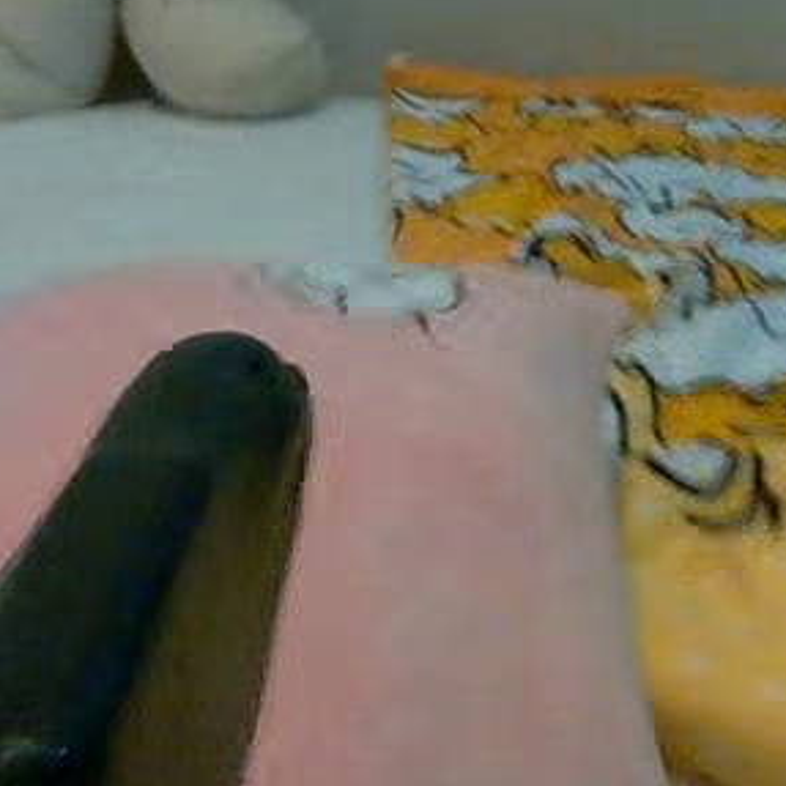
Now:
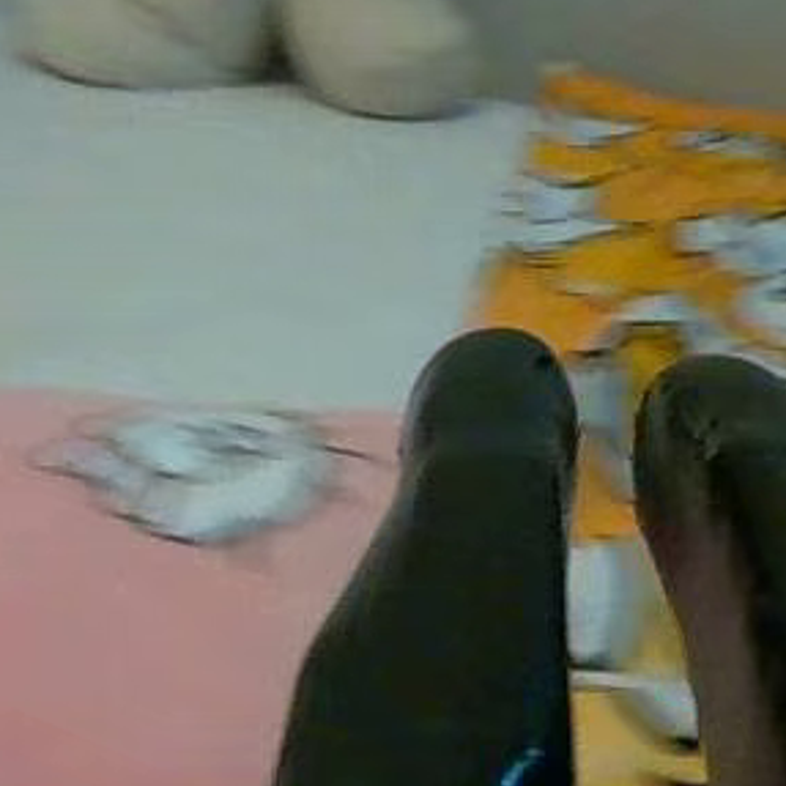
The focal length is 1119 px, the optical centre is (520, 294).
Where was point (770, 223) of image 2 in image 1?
[626, 159]
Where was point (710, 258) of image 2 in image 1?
[584, 189]
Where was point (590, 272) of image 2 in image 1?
[487, 209]
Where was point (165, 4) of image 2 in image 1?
[5, 33]
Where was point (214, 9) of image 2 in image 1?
[57, 34]
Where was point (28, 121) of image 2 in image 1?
out of view
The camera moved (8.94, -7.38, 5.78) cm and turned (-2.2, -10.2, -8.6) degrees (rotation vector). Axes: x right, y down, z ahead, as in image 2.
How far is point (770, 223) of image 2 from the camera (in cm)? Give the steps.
In image 1: (626, 159)
Lens distortion: small
Without the rotation = (626, 159) rotated by (2.2, 10.2, 8.6) degrees = (856, 143)
Disparity in x = 856 − 770 = 86 px
Pixels from centre = 856 − 520 = 336 px
Depth = (focal length × move right − pixels from centre × move ahead) ÷ disparity = (1119 × 8.94 − 336 × 5.78) ÷ 86 = (10003.86 − 1942.08) ÷ 86 = 8061.78 ÷ 86 = 93.7 cm
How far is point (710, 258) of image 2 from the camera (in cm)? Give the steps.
In image 1: (584, 189)
Lens distortion: small
Without the rotation = (584, 189) rotated by (2.2, 10.2, 8.6) degrees = (807, 168)
Disparity in x = 807 − 710 = 97 px
Pixels from centre = 807 − 520 = 287 px
Depth = (focal length × move right − pixels from centre × move ahead) ÷ disparity = (1119 × 8.94 − 287 × 5.78) ÷ 97 = (10003.86 − 1658.86) ÷ 97 = 8345 ÷ 97 = 86.0 cm
